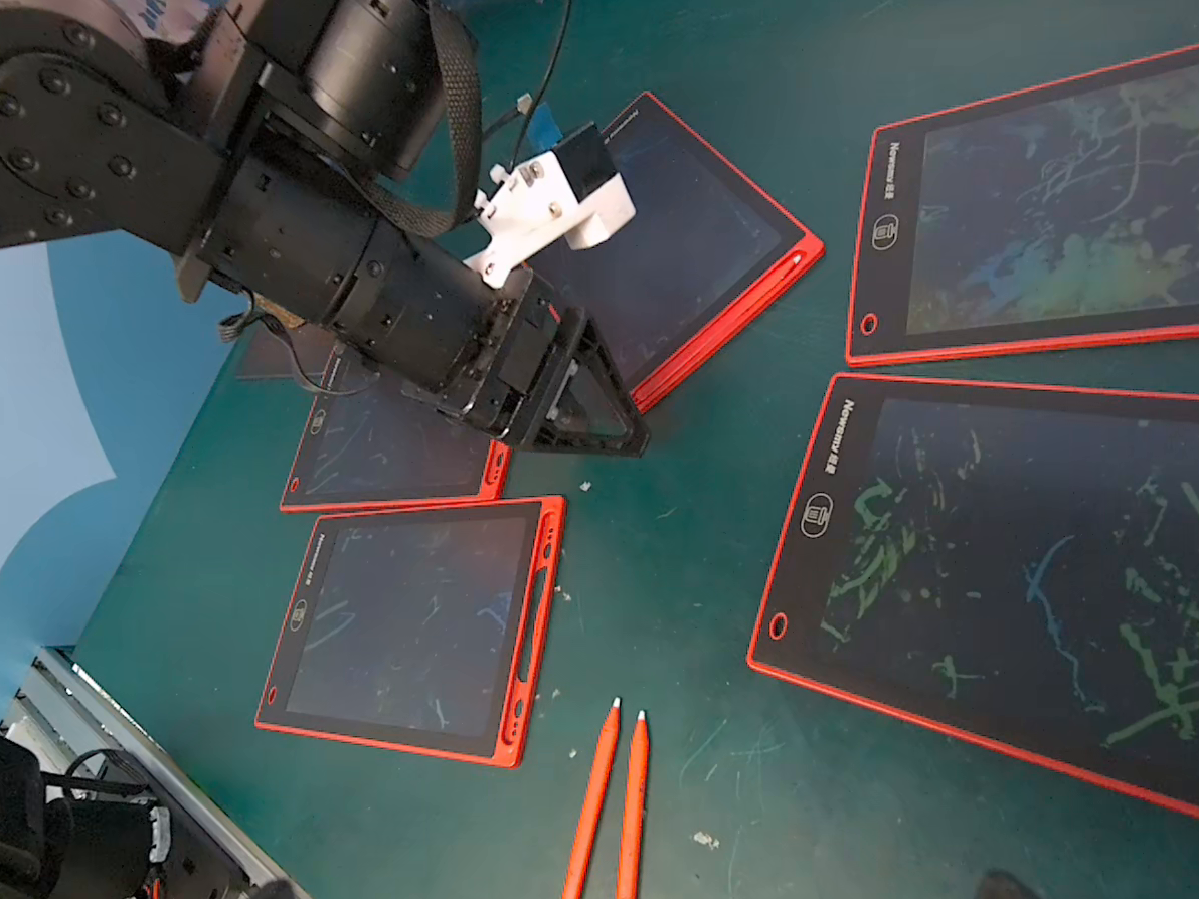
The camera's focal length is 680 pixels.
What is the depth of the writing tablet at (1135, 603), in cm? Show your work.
Real span ≈ 14.4 cm
Edge pixels: (1119, 790), (1154, 396)
Span in the image = √((1154 - 1119)² + (790 - 396)²) = 396 px
Distance from the camera = focal length × real span / span in the image = 680 × 14.4 / 396 = 24.7 cm
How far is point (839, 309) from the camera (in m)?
0.35
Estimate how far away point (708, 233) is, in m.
0.42
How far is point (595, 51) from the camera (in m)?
0.55
